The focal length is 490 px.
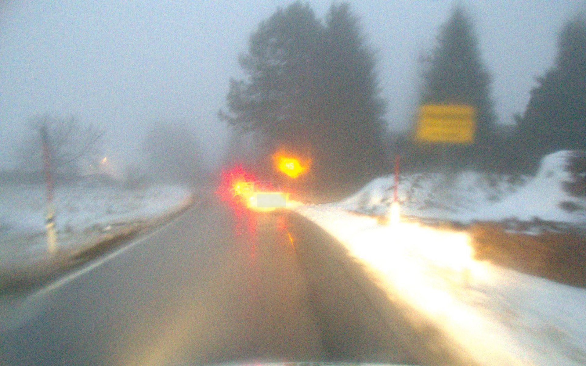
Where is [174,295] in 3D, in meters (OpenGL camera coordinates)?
(-1.64, -1.47, -6.57)

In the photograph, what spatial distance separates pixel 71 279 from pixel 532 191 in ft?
36.6

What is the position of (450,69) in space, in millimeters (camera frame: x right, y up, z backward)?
(8680, 6017, -27986)

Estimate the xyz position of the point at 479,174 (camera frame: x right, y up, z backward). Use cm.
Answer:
(858, 22, -2334)

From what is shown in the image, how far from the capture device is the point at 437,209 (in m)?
20.1

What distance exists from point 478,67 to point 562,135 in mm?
7012

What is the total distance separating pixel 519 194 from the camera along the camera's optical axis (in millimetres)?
13524

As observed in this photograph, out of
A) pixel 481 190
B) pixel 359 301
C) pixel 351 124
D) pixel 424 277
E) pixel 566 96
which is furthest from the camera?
pixel 566 96

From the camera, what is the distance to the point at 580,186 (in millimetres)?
12073

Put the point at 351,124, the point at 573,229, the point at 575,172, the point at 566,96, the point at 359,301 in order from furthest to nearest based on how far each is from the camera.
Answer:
the point at 566,96, the point at 351,124, the point at 575,172, the point at 573,229, the point at 359,301

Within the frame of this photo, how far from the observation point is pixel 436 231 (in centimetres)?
882

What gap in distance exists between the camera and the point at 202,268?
332 inches

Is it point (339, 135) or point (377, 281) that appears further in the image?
point (339, 135)

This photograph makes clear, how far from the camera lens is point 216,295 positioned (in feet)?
21.5

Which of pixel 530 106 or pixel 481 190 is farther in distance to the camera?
pixel 530 106

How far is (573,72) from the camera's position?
103ft

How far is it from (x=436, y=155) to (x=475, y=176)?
16.2ft

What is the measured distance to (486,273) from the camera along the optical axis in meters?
7.11

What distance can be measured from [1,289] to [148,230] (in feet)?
26.5

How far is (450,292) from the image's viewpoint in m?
5.90

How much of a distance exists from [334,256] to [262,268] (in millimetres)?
1900

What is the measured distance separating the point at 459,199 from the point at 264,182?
8482mm
